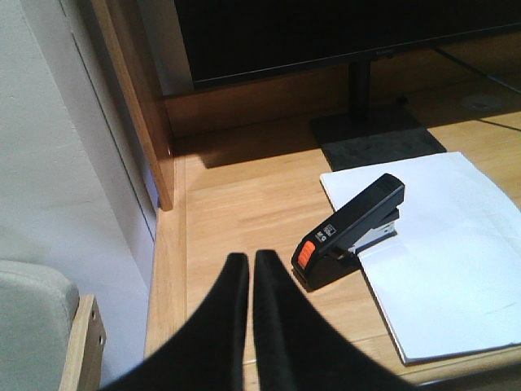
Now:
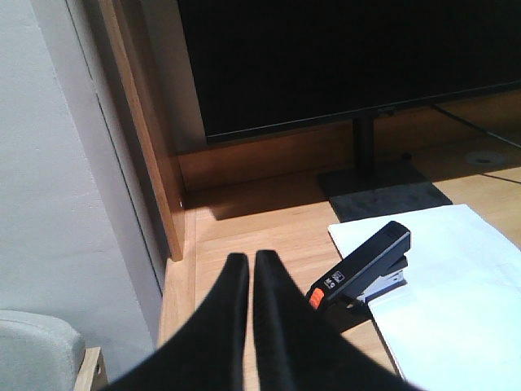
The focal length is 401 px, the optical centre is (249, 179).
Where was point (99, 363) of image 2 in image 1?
[94, 310]
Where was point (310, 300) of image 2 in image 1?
[301, 253]
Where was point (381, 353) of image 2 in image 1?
[369, 304]
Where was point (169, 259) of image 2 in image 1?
[159, 209]
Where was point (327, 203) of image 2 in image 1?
[319, 150]
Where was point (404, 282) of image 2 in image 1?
[395, 233]
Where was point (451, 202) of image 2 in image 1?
[445, 149]
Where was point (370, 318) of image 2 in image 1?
[360, 268]
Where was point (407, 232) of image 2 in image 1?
[401, 186]
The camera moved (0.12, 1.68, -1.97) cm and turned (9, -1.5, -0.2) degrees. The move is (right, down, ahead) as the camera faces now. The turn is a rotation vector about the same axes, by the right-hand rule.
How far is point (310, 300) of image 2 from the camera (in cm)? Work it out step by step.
In image 1: (301, 253)
Lens distortion: small
Corrected for the turn = (301, 253) rotated by (-9, 1.5, 0.2) degrees = (314, 321)
Shift in y = 321 - 300 = 21 px
Pixels from centre = 321 - 179 = 142 px
Depth = (focal length * move down - pixels from centre * move ahead) / shift = (401 * 1.68 - 142 * (-1.97)) / 21 = (673.68 - (-279.74)) / 21 = 953.42 / 21 = 45.4 cm
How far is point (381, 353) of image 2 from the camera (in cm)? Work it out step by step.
In image 1: (369, 304)
Lens distortion: small
Corrected for the turn = (369, 304) rotated by (-9, 1.5, 0.2) degrees = (388, 379)
Shift in y = 379 - 353 = 26 px
Pixels from centre = 379 - 179 = 200 px
Depth = (focal length * move down - pixels from centre * move ahead) / shift = (401 * 1.68 - 200 * (-1.97)) / 26 = (673.68 - (-394)) / 26 = 1067.68 / 26 = 41.1 cm
